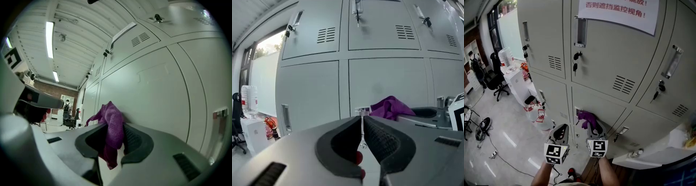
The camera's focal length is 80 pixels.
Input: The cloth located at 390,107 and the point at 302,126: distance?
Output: About 11.6 in.
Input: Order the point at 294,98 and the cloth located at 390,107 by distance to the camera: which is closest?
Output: The cloth located at 390,107.
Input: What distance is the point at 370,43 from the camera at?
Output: About 8.5 in.
